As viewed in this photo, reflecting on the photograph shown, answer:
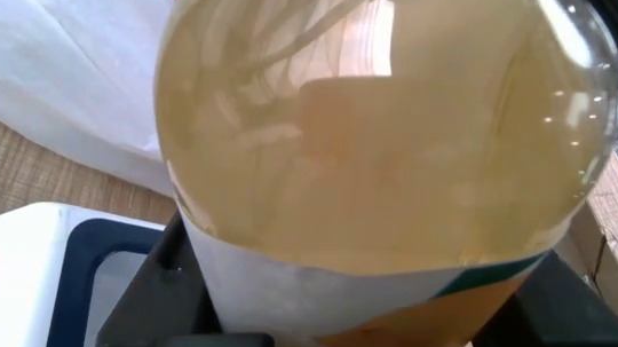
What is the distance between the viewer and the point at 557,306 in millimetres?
71

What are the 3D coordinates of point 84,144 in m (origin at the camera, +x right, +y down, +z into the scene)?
(-0.107, -0.014, 0.174)

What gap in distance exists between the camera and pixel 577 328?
0.067 m

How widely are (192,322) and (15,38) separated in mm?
135

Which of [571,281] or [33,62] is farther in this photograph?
[33,62]

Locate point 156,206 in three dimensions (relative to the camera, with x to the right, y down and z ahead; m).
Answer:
(-0.093, 0.020, 0.224)

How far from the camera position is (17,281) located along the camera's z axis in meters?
0.119

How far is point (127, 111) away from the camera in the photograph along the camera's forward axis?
157 mm

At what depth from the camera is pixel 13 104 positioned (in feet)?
0.513

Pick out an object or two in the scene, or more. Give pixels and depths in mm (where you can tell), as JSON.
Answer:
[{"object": "scanner", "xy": [14, 300], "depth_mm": 116}, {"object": "yellowish bottle", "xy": [380, 186]}]

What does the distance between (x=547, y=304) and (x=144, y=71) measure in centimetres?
15.3

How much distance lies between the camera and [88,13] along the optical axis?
13.3cm

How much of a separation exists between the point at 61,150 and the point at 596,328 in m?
0.212

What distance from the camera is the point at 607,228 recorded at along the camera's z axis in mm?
233

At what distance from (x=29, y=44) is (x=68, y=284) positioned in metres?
0.091

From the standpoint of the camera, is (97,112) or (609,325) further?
(97,112)

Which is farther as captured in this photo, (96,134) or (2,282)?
(96,134)

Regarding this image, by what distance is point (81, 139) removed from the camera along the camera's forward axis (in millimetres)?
169
